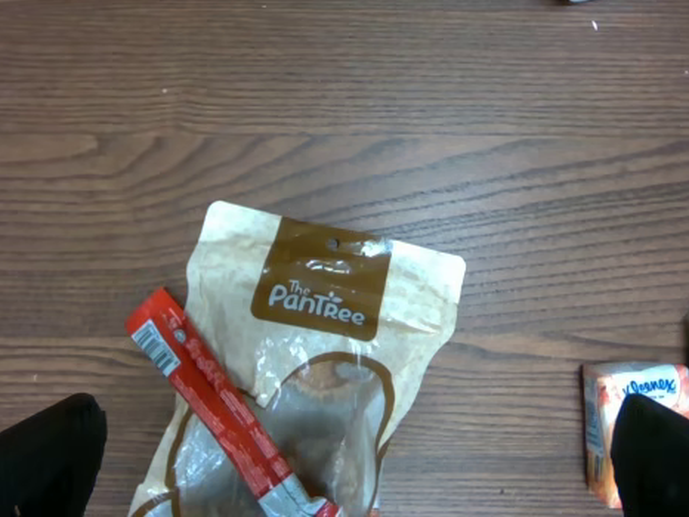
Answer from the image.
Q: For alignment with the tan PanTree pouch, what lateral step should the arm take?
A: For the fingers to line up with the tan PanTree pouch, the hand should shift 1.6cm to the left.
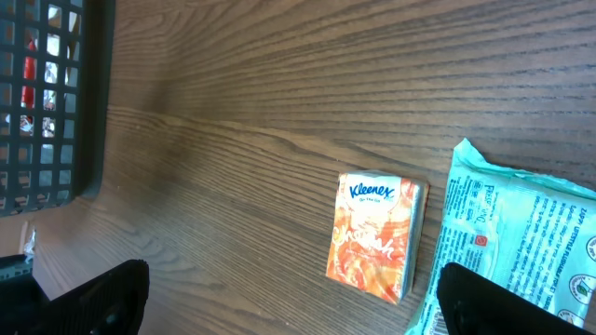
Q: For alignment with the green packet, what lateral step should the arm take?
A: For the fingers to line up with the green packet, the hand should shift 10.5cm to the right.
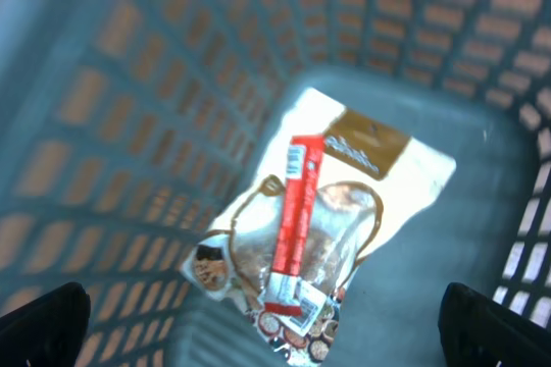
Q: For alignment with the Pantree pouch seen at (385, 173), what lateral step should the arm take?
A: For the fingers to line up with the Pantree pouch seen at (385, 173), the hand should shift 11.3cm to the right.
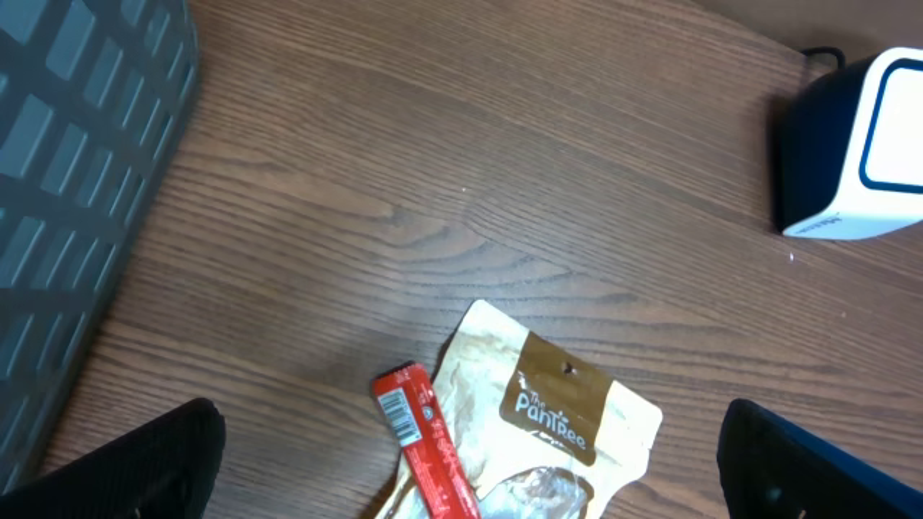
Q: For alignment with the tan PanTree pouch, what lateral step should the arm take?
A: For the fingers to line up with the tan PanTree pouch, the hand should shift 5.5cm to the right.
